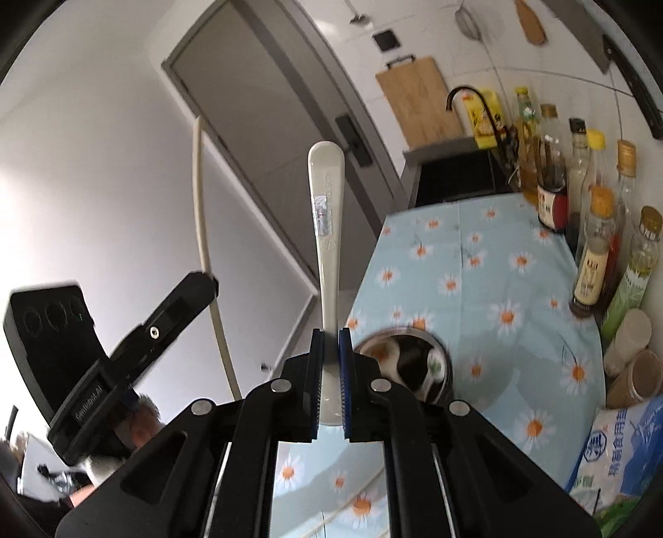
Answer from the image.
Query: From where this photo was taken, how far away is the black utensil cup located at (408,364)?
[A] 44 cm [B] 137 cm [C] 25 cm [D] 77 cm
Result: [C] 25 cm
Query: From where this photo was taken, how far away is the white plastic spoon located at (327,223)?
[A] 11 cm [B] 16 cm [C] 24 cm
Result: [A] 11 cm
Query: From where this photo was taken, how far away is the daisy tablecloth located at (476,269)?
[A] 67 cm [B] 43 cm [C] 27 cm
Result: [B] 43 cm
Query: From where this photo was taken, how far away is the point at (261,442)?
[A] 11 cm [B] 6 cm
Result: [B] 6 cm
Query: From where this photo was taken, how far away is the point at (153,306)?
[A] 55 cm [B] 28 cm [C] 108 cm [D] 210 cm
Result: [C] 108 cm
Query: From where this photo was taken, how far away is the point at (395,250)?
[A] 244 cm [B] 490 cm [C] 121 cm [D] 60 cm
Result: [D] 60 cm
